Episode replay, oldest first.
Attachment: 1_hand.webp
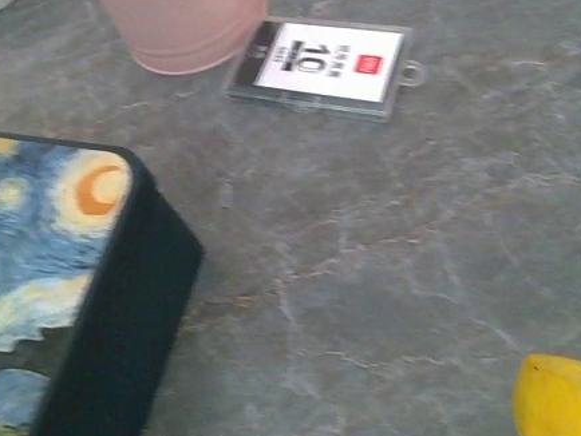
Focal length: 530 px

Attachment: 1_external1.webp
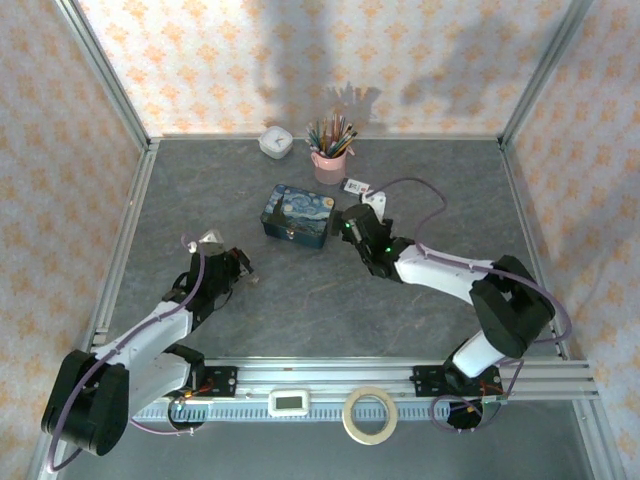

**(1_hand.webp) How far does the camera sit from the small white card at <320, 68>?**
267 millimetres

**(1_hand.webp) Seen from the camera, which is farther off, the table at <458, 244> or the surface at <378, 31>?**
The surface at <378, 31>

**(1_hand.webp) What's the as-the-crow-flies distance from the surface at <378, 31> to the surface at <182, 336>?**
181 millimetres

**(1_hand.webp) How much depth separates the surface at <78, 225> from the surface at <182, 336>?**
56 millimetres

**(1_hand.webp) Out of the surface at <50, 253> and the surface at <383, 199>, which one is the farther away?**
The surface at <383, 199>

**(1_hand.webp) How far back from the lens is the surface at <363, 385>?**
207 millimetres

